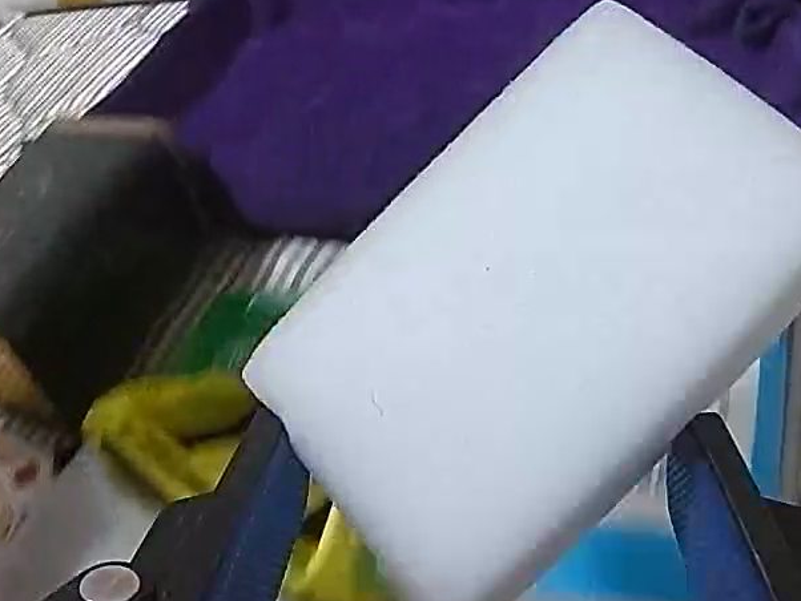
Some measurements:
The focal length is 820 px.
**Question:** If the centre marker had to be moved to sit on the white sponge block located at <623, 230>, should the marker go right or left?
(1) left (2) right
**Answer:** 2

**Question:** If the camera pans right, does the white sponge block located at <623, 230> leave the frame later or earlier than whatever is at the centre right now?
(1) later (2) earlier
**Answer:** 1

